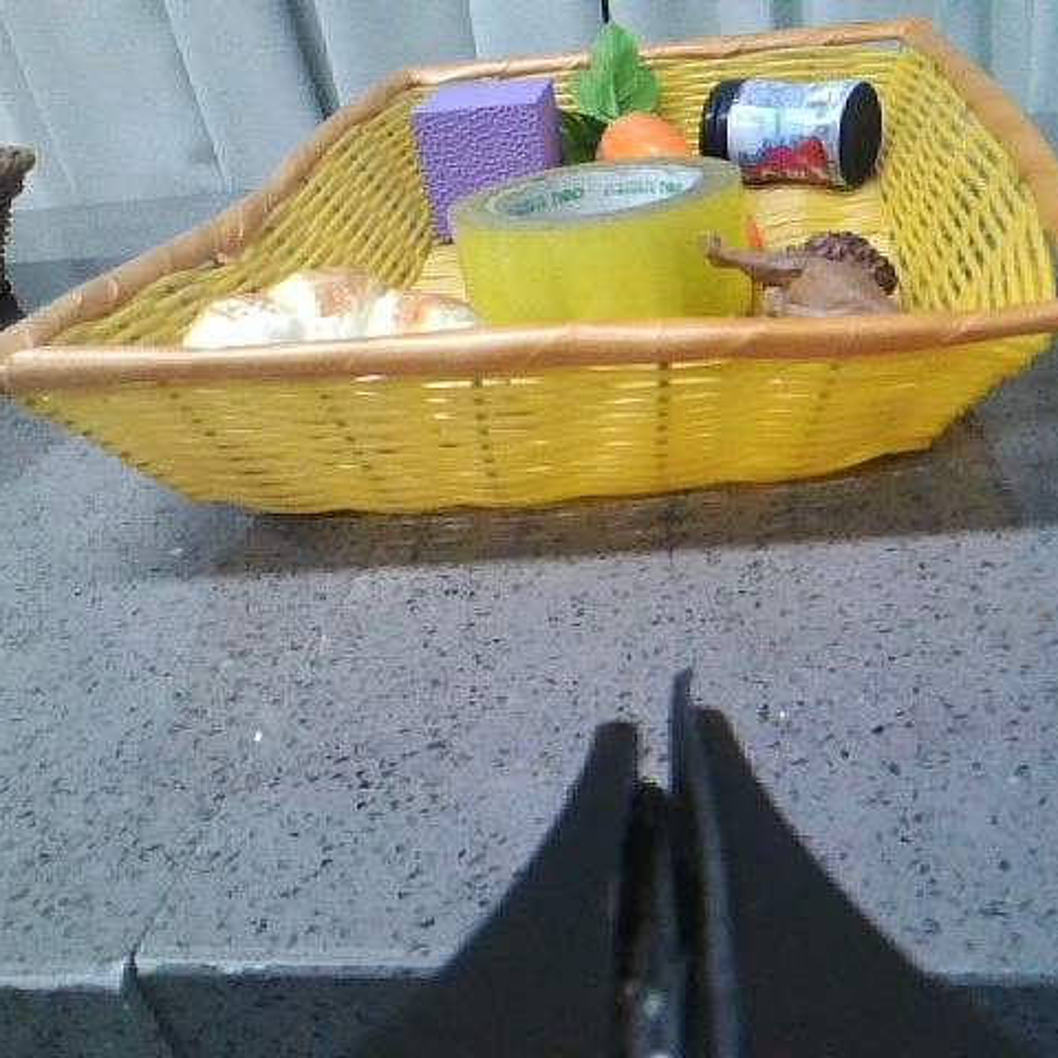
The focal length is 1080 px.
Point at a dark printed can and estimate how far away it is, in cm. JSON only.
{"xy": [794, 128], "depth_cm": 51.7}
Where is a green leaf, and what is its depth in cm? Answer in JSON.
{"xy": [611, 80], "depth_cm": 55.6}
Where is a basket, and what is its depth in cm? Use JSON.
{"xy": [560, 422], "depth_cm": 27.8}
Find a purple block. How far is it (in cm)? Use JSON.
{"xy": [488, 142], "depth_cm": 50.2}
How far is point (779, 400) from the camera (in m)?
0.270
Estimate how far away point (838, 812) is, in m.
0.206
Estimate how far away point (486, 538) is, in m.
0.310
